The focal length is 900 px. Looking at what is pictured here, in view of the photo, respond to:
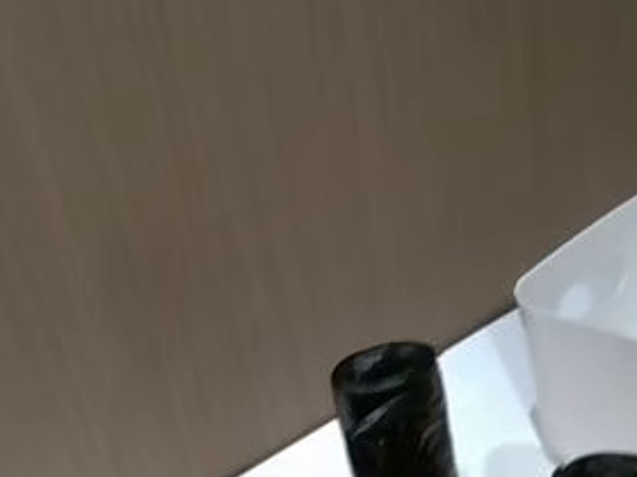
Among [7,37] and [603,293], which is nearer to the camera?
[7,37]

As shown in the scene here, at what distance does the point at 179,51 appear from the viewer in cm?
50.0

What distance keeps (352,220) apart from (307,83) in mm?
100

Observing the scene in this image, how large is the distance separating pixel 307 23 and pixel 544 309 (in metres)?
0.22

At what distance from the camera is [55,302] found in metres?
0.49

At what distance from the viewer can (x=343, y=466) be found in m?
0.58

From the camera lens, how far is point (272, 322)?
1.909ft

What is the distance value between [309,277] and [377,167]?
87 mm

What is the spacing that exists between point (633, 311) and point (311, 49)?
0.933ft

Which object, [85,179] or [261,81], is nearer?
[85,179]

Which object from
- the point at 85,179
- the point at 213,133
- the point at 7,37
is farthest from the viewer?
the point at 213,133

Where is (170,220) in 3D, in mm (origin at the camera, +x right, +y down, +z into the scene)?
(-85, -10, 521)

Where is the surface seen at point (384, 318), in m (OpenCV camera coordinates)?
(0.048, 0.058, 0.642)

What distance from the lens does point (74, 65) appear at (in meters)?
0.47

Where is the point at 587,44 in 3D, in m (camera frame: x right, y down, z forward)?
(0.211, -0.151, 0.702)

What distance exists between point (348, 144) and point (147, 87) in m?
0.14

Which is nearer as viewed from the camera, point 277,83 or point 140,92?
point 140,92

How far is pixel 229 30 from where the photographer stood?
1.692 ft

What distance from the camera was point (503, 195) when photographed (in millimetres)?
685

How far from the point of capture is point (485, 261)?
2.274 feet

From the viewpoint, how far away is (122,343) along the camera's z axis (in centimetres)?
52.0

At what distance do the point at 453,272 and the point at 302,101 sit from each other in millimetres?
194

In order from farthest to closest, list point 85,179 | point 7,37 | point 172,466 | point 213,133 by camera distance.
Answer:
1. point 172,466
2. point 213,133
3. point 85,179
4. point 7,37
